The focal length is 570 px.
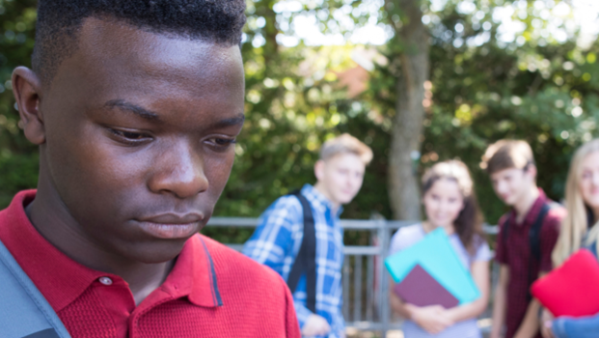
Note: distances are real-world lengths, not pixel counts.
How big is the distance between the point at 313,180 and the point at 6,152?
13.6ft

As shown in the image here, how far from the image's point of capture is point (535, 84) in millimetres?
8582

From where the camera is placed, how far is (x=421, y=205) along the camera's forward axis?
8.00 metres

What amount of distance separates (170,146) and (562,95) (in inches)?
284

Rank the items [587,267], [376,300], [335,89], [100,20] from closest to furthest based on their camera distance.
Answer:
[100,20] → [587,267] → [376,300] → [335,89]

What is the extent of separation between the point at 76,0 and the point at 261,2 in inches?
240

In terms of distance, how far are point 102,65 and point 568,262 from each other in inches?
97.7

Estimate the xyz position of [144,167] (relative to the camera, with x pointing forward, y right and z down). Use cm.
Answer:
(89, -23, 0)

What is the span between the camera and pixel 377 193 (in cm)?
868

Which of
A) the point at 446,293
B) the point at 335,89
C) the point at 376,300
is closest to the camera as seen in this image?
the point at 446,293

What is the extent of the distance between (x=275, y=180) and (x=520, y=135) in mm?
4003

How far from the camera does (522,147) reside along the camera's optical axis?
330 cm

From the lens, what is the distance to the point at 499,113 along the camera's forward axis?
849 centimetres

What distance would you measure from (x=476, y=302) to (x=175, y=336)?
99.5 inches

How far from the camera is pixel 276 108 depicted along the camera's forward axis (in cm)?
776

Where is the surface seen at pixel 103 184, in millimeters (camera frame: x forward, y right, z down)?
(901, -294, 25)

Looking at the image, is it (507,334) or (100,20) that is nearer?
(100,20)

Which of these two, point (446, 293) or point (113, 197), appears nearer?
point (113, 197)

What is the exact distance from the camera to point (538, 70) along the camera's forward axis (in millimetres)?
8516

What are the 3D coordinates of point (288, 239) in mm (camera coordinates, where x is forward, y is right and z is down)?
(2843, -48, 355)

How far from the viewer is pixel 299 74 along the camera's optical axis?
7.66 m

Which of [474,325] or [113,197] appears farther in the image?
[474,325]

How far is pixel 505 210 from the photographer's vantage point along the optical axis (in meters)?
8.80
